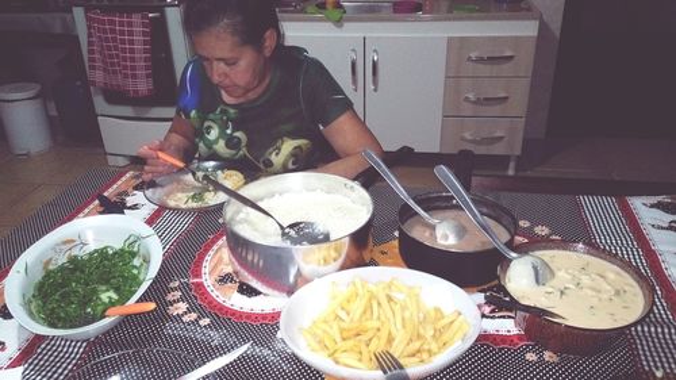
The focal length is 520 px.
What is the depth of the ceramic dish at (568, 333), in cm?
85.6
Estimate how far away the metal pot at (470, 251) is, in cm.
96.4
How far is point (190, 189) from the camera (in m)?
1.426
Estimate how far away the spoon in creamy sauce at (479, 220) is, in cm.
95.1
